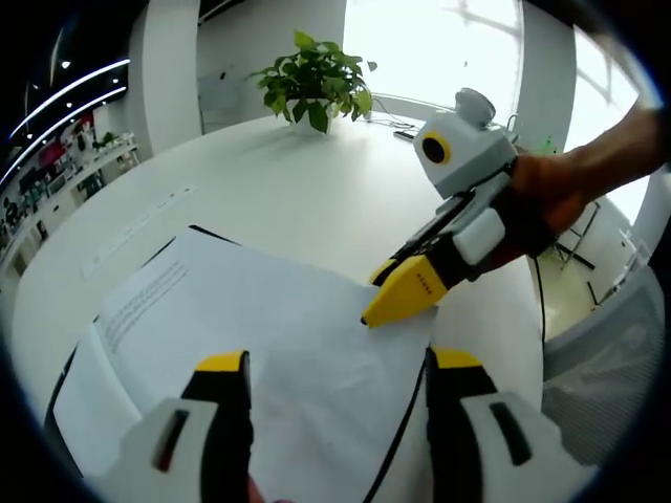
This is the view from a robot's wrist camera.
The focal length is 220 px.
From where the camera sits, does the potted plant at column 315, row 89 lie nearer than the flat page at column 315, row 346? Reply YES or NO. NO
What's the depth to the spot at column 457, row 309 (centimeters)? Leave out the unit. 18.5
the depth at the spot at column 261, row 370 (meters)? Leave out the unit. 0.130
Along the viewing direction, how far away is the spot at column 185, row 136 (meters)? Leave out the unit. 1.929
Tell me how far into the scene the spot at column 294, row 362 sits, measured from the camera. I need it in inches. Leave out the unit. 5.4
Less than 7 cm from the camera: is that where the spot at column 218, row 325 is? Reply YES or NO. NO
